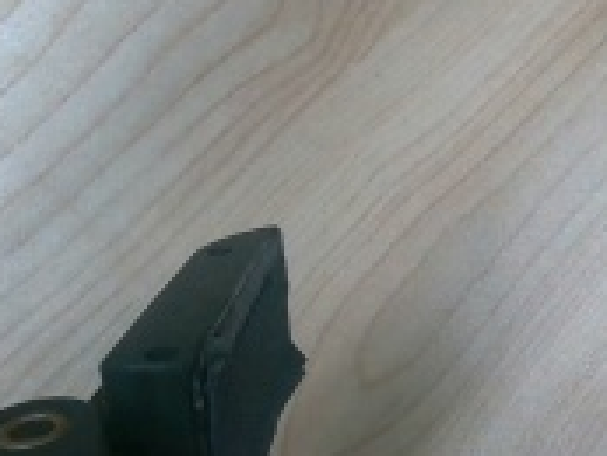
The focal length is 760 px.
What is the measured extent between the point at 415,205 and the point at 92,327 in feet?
0.224

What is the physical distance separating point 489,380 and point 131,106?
9.1 centimetres

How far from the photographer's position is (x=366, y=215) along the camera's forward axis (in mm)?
160

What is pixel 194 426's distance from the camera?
0.077 m

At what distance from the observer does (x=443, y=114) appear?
0.164 meters

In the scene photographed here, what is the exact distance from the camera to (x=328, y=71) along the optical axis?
0.543ft

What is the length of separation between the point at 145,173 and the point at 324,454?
0.066 m

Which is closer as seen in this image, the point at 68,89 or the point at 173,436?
the point at 173,436

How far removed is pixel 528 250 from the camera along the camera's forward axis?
158 mm

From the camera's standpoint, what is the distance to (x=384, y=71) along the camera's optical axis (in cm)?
16.6

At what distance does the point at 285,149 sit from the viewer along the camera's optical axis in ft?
0.533

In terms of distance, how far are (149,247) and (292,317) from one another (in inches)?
1.23

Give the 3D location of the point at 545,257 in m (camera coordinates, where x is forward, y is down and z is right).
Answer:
(0.158, 0.006, 0.052)

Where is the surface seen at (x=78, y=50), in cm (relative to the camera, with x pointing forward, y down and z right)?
(16.6, -3.5, -4.3)

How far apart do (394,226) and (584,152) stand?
0.046 meters

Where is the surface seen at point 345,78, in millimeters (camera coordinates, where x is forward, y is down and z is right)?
(165, -31, 10)

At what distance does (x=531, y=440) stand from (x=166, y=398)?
0.099m

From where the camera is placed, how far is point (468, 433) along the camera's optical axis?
5.95 inches

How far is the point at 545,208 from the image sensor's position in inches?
6.30

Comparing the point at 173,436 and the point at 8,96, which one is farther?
the point at 8,96

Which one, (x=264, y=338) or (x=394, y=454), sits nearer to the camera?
(x=264, y=338)
